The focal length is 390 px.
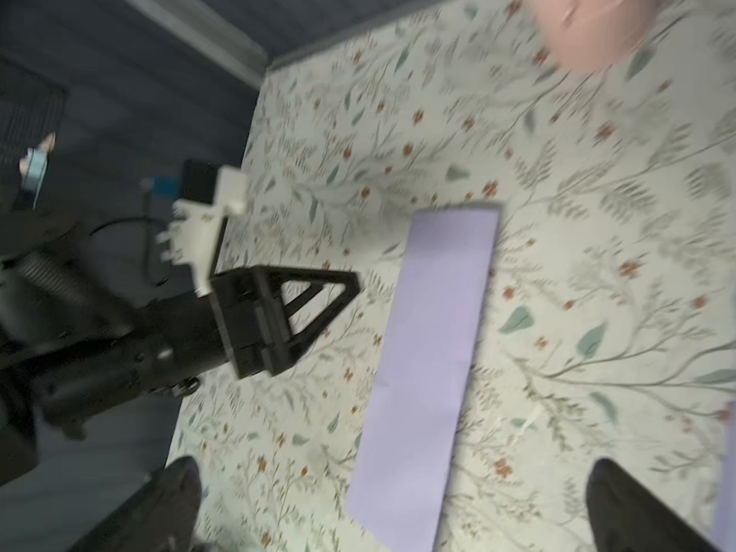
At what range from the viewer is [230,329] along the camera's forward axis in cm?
26.6

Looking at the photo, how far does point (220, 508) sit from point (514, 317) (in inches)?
18.74

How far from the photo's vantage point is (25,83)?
22.26 inches

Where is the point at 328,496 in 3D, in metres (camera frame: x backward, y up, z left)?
(-0.446, -0.225, 0.041)

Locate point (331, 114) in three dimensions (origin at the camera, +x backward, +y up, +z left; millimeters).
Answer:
(-592, 230, 54)

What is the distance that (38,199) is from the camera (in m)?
0.589

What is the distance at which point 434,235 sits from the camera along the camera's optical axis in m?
0.423

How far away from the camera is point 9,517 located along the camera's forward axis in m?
0.613

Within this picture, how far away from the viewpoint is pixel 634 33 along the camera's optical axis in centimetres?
30.6

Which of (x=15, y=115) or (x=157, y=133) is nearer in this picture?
(x=15, y=115)

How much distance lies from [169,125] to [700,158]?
749mm

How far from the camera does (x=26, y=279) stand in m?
0.207

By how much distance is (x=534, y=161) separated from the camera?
0.362m

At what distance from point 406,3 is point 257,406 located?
0.562m

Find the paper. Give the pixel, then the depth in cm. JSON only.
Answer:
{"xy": [426, 374], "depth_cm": 39.5}

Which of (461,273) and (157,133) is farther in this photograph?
(157,133)

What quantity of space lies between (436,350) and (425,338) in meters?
0.019

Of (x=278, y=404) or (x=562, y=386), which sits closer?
(x=562, y=386)
